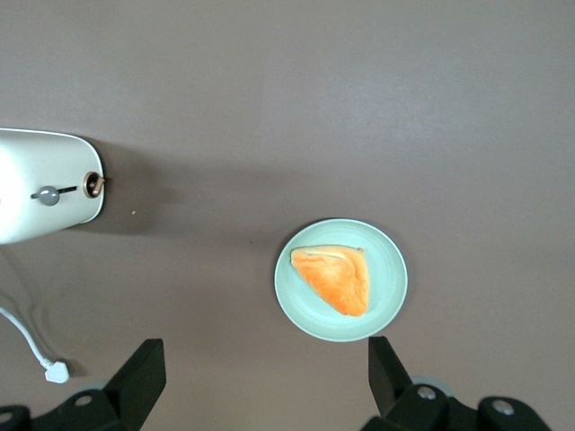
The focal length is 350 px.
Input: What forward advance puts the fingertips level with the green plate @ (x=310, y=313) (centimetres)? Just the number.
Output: 38.1
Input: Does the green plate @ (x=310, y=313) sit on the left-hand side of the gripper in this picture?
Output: No.
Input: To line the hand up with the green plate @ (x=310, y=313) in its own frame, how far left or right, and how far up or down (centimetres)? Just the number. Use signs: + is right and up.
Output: [3.8, -15.3]
